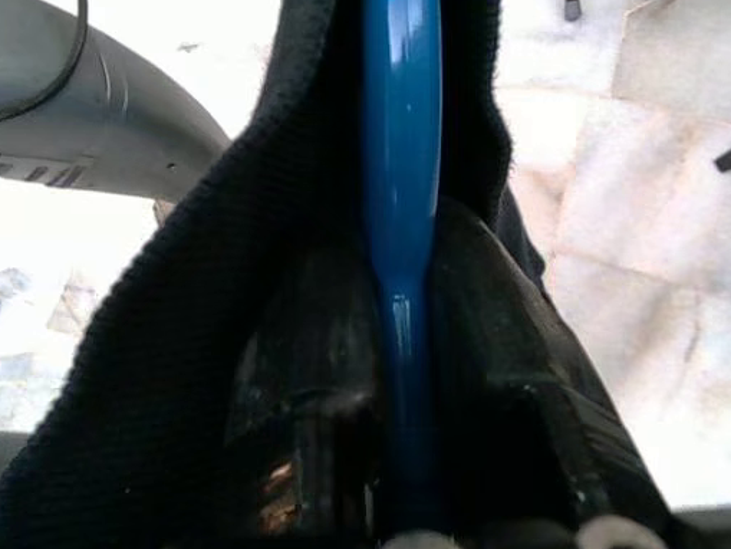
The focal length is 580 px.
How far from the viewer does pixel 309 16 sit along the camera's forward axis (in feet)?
0.233

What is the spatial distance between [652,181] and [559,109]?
182mm

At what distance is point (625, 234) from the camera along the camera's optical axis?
86.3cm

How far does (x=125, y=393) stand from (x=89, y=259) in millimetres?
972

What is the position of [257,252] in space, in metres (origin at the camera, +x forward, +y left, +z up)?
(0.071, 0.013, 0.003)

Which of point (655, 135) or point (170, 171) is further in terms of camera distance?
point (655, 135)

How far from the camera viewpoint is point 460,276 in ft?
0.224

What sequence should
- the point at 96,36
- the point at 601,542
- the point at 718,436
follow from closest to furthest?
1. the point at 601,542
2. the point at 96,36
3. the point at 718,436

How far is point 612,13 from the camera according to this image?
980 millimetres

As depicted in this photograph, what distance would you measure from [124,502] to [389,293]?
41 millimetres

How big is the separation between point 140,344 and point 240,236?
0.017 metres

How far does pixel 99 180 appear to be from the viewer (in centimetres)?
36.4

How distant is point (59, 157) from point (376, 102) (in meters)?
0.316

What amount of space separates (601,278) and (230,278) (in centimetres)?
85.5

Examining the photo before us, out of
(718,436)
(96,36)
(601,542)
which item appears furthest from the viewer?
(718,436)

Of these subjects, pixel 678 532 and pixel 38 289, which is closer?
pixel 678 532

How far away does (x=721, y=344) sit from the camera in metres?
0.807

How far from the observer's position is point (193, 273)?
6.8 centimetres

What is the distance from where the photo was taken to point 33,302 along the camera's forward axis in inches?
36.45

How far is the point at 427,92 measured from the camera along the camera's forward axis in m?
0.067

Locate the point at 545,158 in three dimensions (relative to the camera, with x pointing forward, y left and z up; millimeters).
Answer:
(910, -281, 182)

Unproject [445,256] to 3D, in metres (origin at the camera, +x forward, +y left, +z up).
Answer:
(0.071, -0.010, 0.002)
